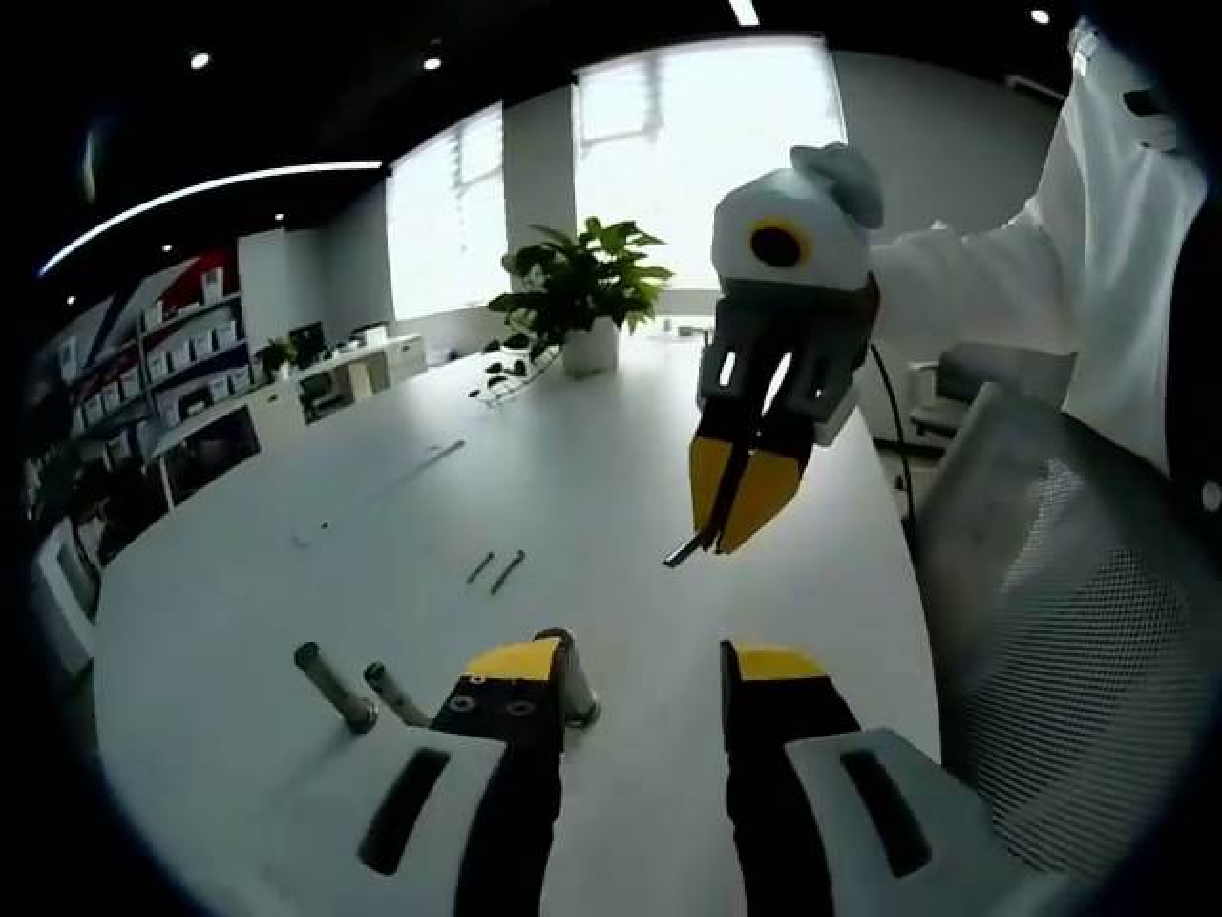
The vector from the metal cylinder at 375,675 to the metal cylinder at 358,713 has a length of 2.7 in.
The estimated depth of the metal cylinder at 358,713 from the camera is 6.5 in.
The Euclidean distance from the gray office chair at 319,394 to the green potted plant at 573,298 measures 151.6 in.
